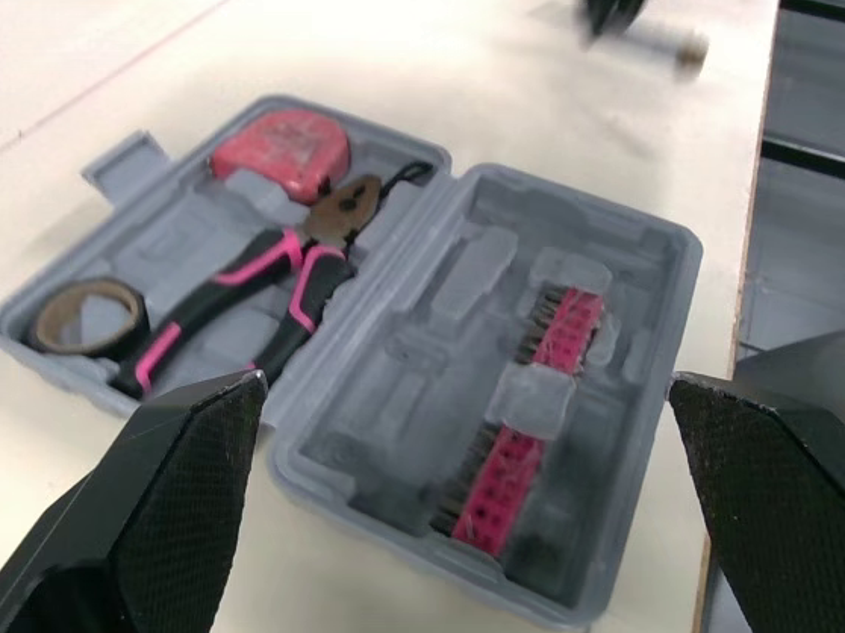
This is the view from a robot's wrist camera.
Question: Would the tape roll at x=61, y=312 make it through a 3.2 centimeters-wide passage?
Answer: no

